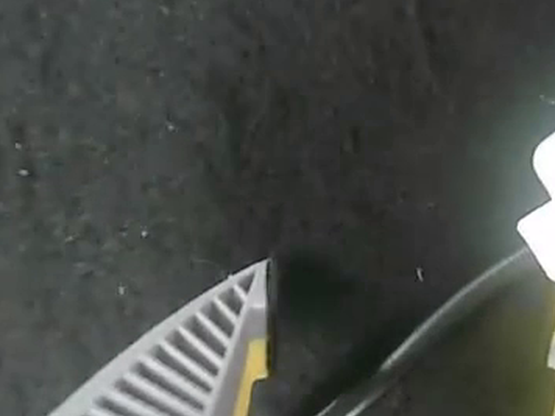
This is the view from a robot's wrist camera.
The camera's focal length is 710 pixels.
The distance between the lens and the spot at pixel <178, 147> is 12.6 cm.
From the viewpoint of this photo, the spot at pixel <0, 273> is 13.4 cm away.
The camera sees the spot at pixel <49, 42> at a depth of 12.7 cm.
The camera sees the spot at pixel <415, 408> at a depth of 12.8 cm.
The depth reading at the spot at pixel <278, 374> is 13.0 cm.
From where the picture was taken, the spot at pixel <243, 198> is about 12.6 cm away.
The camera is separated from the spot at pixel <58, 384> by 13.5 cm.
